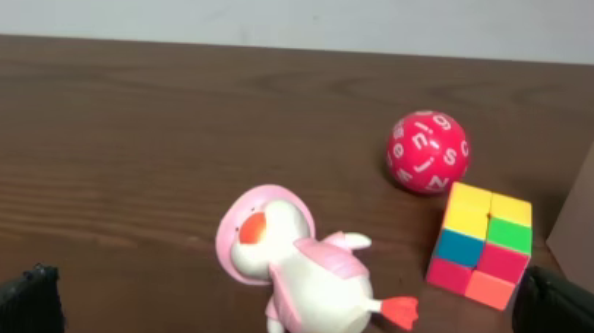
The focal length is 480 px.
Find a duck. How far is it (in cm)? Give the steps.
Position in the image: (300, 278)
Endpoints: (238, 200), (360, 332)
Size in the image = √((360 - 238)² + (332 - 200)²) = 180 px
Actual size ≈ 10.1 cm
Depth = focal length × actual size / size in the image = 480 × 10.1 / 180 = 26.9 cm
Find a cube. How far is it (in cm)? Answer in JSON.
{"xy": [480, 244], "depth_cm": 27.1}
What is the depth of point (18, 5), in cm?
58.4
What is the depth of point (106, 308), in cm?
27.9
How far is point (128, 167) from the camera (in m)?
0.39
